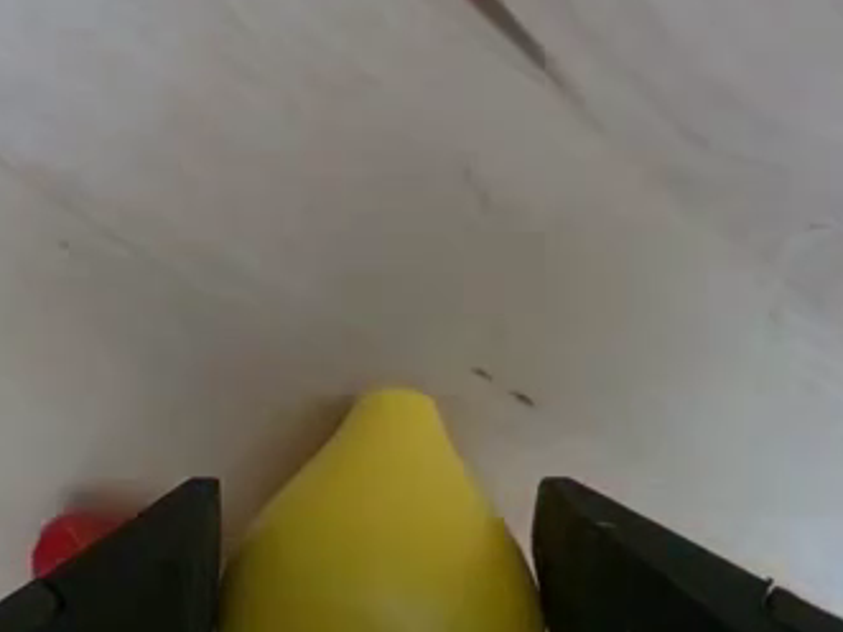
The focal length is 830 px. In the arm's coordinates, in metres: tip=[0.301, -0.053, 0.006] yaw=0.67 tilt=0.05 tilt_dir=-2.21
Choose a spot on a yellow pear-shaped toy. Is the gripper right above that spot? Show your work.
Yellow pear-shaped toy: at (378, 607)
Going straight down, the gripper lands at: (384, 517)
Gap right in the picture ≈ 0.000 m
Gap up in the picture ≈ -0.002 m
Picture right, in the arm's axes = (cos(yaw), sin(yaw)) = (cos(0.67), sin(0.67)) = (0.784, 0.621)
Picture up, in the arm's axes = (-sin(yaw), cos(yaw)) = (-0.621, 0.784)
Move = gap right × picture right + gap up × picture up = 0.000 × (0.784, 0.621) + (-0.002) × (-0.621, 0.784) = (0.001, -0.002) m
New position = tip + move = (0.301, -0.053) + (0.001, -0.002) = (0.302, -0.055) m
Distance to move = √(0.001² + (-0.002)²) = 0.002 m
Lined up (within 0.02 m)? 0.002 < 0.02, so yes
